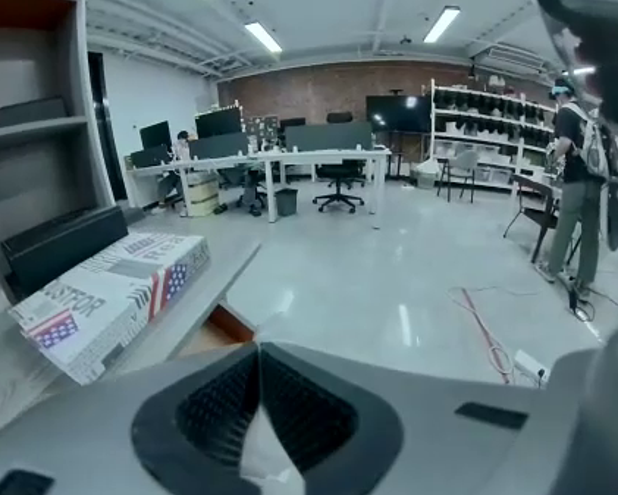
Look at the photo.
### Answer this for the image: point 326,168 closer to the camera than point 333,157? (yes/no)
No

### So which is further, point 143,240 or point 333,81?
Point 333,81

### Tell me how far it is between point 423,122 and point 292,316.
Roughly 4.66 m

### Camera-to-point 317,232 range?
Roughly 2.32 m

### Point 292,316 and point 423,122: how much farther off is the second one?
Roughly 2.74 m

